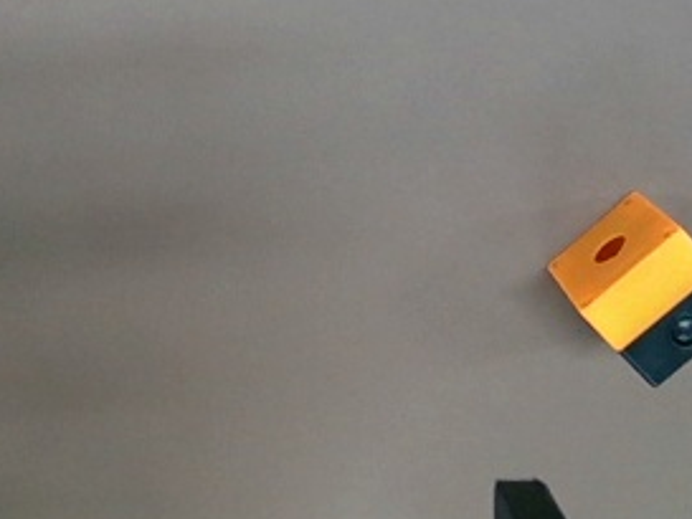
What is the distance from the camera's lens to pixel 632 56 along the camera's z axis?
1.892ft

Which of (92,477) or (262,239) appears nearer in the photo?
(262,239)

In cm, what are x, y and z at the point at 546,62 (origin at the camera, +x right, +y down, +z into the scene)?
(11.7, -11.7, 57.5)

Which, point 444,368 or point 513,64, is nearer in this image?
point 513,64

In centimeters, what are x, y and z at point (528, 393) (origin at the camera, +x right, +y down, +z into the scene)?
(11.5, 8.3, 64.9)

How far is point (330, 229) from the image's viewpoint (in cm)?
60.4

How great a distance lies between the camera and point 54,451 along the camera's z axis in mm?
648

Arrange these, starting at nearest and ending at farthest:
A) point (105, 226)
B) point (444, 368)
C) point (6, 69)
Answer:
1. point (6, 69)
2. point (105, 226)
3. point (444, 368)

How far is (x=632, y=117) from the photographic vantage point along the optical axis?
0.590 m

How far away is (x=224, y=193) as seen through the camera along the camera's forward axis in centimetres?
59.3

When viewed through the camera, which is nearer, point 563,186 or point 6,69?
point 6,69

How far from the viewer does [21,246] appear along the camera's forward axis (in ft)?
1.960

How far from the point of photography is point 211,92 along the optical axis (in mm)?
570

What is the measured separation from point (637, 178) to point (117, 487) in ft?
1.268

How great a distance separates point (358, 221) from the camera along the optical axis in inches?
23.75

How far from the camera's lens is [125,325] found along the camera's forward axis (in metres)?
0.619

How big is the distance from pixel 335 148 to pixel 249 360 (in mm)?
149

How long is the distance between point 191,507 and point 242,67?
0.976 feet

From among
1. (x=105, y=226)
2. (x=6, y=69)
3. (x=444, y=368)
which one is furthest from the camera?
(x=444, y=368)

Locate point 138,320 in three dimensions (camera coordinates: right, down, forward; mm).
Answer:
(-131, 37, 619)

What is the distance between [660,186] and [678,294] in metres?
0.084

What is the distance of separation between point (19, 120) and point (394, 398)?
0.293 metres

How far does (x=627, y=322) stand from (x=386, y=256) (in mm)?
145
